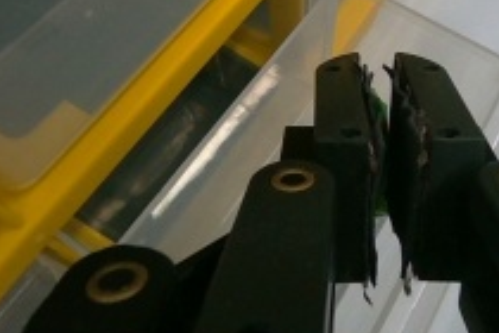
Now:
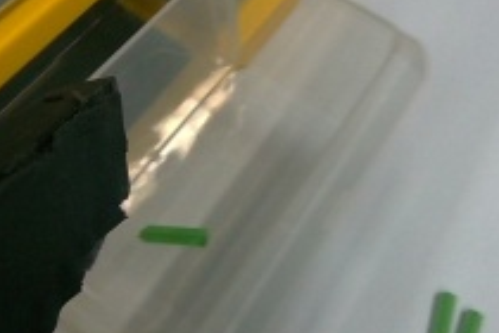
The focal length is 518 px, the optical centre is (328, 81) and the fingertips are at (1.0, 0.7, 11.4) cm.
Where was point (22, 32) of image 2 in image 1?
[165, 80]
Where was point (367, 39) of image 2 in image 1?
[477, 70]
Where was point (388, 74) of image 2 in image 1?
out of view
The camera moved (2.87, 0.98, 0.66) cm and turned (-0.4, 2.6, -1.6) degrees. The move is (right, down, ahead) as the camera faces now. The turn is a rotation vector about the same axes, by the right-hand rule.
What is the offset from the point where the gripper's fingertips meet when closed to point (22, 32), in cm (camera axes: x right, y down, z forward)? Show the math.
Match in image 1: (165, 80)
Lens distortion: small
With the camera's turn undone = (165, 80) rotated by (0.4, -2.6, 1.6) degrees = (139, 71)
Parallax in x = 139 − 22 = 117 px
Pixels from centre = 139 − 328 = -189 px
Depth = (focal length × move right − pixels from centre × move ahead) / parallax = (518 × 2.87 − (-189) × 0.66) / 117 = (1486.66 − (-124.74)) / 117 = 1611.4 / 117 = 13.8 cm
Right of the camera = (x − centre x) × depth / focal length = (22 − 328) × 13.8 / 518 = -8.2 cm
Down from the camera = (y − centre y) × depth / focal length = (32 − 81) × 13.8 / 518 = -1.3 cm
From the fingertips = (right, down, depth) − fingertips = (-8.2, -1.3, 13.8) − (1.0, 0.7, 11.4) = (-9.2, -2.0, 2.4) cm
Is that point where the fingertips would close? no
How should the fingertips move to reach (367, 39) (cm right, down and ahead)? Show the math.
Match in image 1: (477, 70)
Lens distortion: small
With the camera's turn undone = (477, 70) rotated by (0.4, -2.6, 1.6) degrees = (452, 70)
Parallax in x = 452 − 367 = 85 px
Pixels from centre = 452 − 328 = 124 px
Depth = (focal length × move right − pixels from centre × move ahead) / parallax = (518 × 2.87 − 124 × 0.66) / 85 = (1486.66 − 81.84) / 85 = 1404.82 / 85 = 16.5 cm
Right of the camera = (x − centre x) × depth / focal length = (367 − 328) × 16.5 / 518 = 1.2 cm
Down from the camera = (y − centre y) × depth / focal length = (39 − 81) × 16.5 / 518 = -1.3 cm
From the fingertips = (right, down, depth) − fingertips = (1.2, -1.3, 16.5) − (1.0, 0.7, 11.4) = (0.2, -2.0, 5.1) cm
Is that point where the fingertips would close? no
